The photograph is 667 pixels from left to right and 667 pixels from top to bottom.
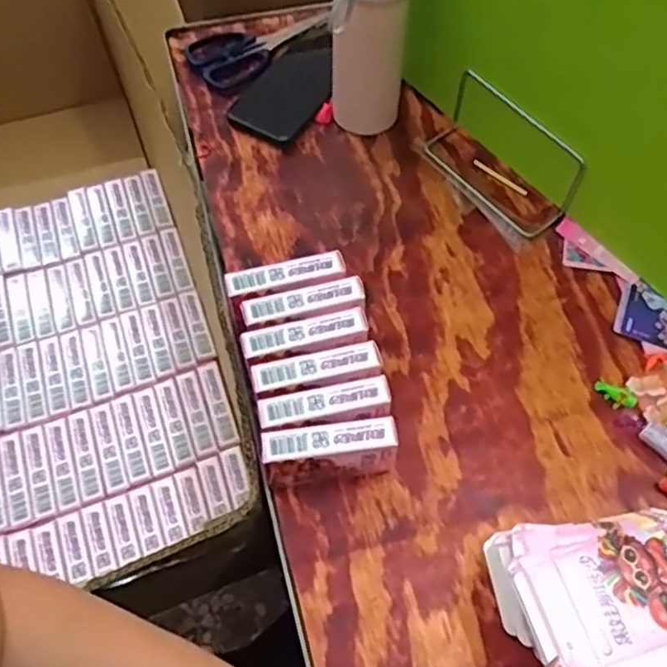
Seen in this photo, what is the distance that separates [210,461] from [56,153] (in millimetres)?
673

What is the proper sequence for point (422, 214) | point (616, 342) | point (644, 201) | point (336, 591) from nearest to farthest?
point (336, 591) → point (616, 342) → point (422, 214) → point (644, 201)

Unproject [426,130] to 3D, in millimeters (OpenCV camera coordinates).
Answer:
(95, -208, 672)

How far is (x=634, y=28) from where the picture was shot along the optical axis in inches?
29.61

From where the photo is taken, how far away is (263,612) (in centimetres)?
106.2

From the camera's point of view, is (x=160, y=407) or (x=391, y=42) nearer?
(x=391, y=42)

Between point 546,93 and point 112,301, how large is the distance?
21.97 inches

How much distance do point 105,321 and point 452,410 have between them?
38.8 cm

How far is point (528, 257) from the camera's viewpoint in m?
0.602

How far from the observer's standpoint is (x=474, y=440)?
520 mm

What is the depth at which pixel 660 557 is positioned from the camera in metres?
0.419

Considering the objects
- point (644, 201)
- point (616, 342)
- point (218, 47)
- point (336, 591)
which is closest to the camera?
point (336, 591)

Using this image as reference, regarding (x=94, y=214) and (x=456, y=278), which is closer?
(x=456, y=278)

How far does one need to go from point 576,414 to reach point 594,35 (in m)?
0.476

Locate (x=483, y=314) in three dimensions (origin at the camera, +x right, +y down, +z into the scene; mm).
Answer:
(131, -17, 575)

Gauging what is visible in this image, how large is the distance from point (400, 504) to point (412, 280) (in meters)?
0.201

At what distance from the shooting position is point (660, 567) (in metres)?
0.416

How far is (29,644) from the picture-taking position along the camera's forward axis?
362 millimetres

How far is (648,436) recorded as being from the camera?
0.506 m

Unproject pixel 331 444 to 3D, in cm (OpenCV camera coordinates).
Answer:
(-0.1, 7.5, 45.4)

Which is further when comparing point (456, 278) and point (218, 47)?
point (218, 47)

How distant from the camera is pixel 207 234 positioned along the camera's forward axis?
0.590 metres
